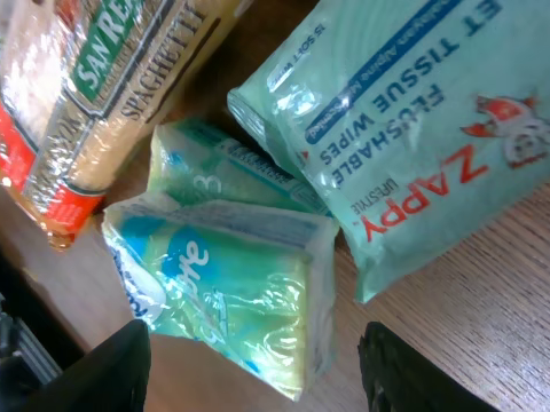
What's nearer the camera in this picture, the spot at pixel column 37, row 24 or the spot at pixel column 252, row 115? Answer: spot at pixel column 252, row 115
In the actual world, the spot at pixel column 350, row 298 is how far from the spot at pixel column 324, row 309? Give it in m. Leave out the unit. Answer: 0.040
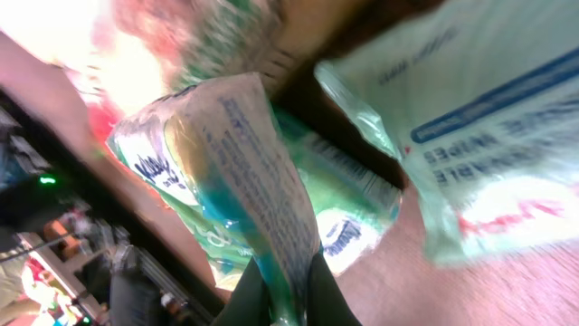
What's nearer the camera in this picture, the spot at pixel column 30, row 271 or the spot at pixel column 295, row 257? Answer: spot at pixel column 295, row 257
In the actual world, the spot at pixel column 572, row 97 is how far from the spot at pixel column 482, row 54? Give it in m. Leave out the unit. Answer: 0.018
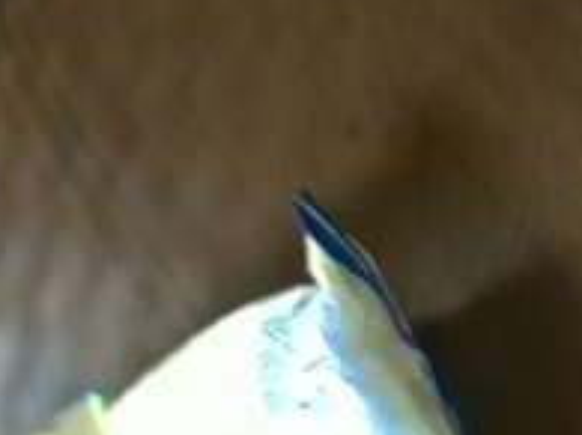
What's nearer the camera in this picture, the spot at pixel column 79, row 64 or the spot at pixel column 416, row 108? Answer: spot at pixel column 416, row 108
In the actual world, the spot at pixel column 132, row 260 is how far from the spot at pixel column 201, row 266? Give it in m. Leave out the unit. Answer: 0.030
